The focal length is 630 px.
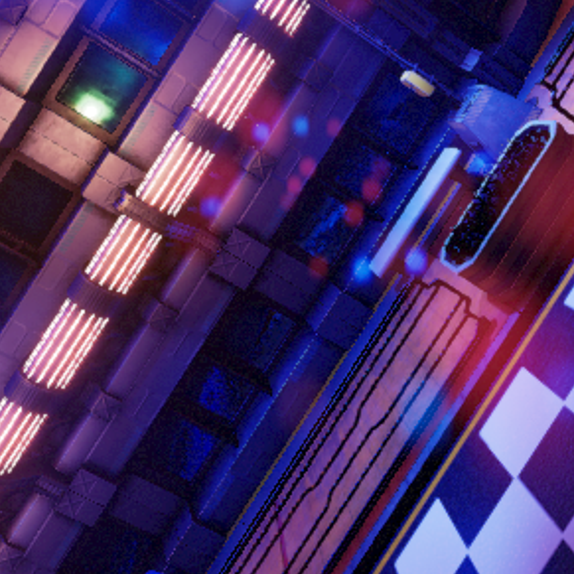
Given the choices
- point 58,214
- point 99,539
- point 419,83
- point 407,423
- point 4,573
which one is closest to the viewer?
point 407,423

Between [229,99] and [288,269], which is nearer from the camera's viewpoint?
[229,99]

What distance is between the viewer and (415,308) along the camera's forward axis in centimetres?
1029

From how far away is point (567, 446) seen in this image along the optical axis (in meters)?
6.29

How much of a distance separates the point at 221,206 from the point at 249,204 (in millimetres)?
482

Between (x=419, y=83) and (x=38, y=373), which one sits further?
(x=38, y=373)

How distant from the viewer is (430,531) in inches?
300

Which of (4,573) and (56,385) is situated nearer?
(56,385)

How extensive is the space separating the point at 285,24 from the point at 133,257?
4443mm

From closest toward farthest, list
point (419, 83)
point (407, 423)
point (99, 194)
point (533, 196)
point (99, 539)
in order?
point (533, 196) < point (407, 423) < point (419, 83) < point (99, 194) < point (99, 539)

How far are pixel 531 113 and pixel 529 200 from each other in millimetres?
3007

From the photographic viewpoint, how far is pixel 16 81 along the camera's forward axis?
399 inches

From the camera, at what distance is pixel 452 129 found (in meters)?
11.1

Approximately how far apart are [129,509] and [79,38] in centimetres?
867

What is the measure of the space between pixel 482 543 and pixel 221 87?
7.09 metres

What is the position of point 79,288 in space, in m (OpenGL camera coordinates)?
(-3.22, 0.07, -10.28)

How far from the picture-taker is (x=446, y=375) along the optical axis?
8.48 meters

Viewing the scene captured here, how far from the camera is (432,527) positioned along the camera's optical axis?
7613mm

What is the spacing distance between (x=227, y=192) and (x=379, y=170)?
9.83 feet

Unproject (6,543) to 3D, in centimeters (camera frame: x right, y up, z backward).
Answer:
(-483, -431, -1225)

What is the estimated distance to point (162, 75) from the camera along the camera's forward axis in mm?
10517

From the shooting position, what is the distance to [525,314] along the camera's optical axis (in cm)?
765

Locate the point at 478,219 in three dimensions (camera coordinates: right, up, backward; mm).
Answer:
(2414, 882, -7740)
